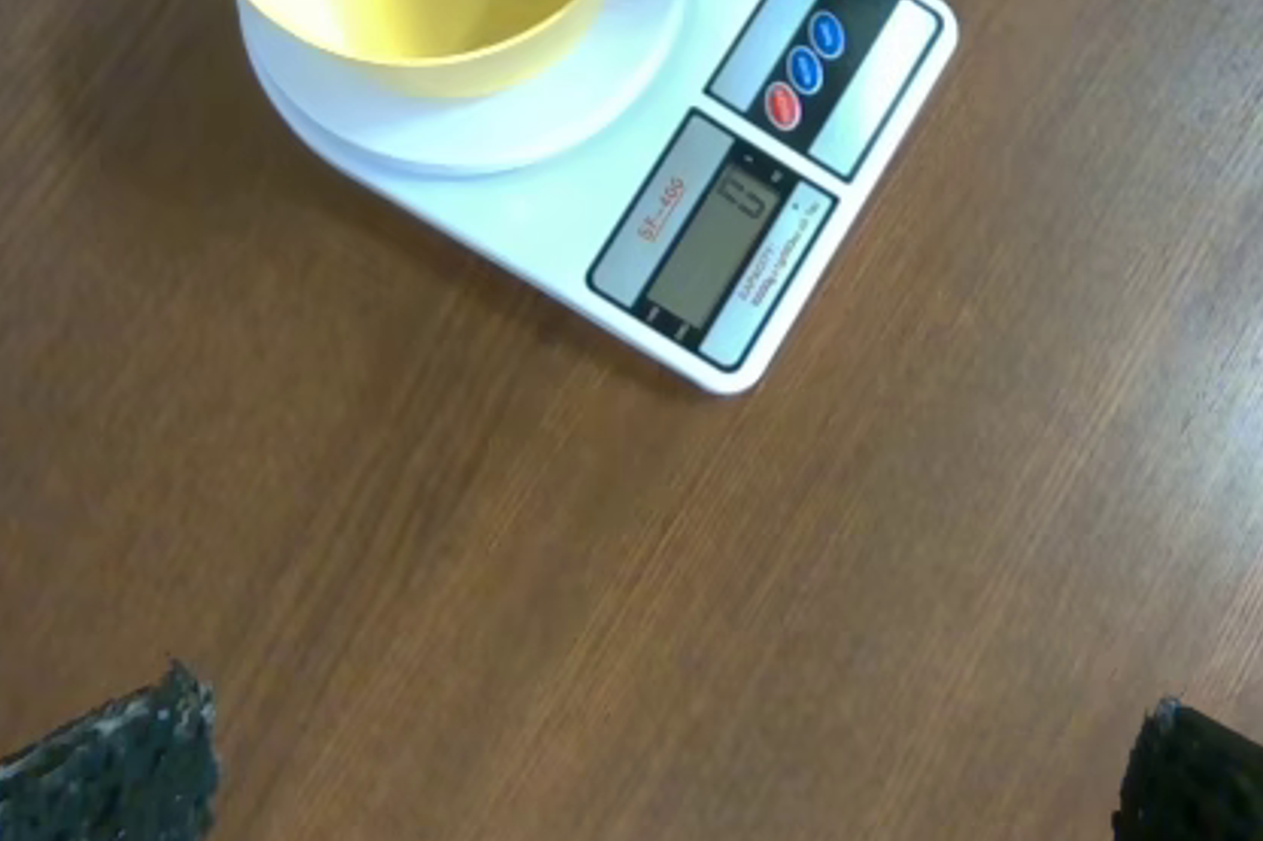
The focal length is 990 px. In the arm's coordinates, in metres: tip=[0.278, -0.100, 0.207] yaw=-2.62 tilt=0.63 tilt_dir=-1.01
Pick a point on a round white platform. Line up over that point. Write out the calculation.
Round white platform: pixel (620, 65)
Going straight down, the gripper lands at: (697, 630)
Error right in the picture: about -0.025 m
Error up in the picture: about 0.171 m
Picture right, in the arm's axes = (cos(yaw), sin(yaw)) = (cos(-2.62), sin(-2.62)) = (-0.867, -0.498)
Picture up, in the arm's axes = (-sin(yaw), cos(yaw)) = (0.498, -0.867)
Move = error right * picture right + error up * picture up = -0.025 * (-0.867, -0.498) + 0.171 * (0.498, -0.867) = (0.107, -0.136) m
New position = tip + move = (0.278, -0.100) + (0.107, -0.136) = (0.385, -0.236) m
Distance to move = sqrt(0.107^2 + (-0.136)^2) = 0.173 m
Lined up before the move (within 0.02 m)? 0.173 >= 0.02, so no
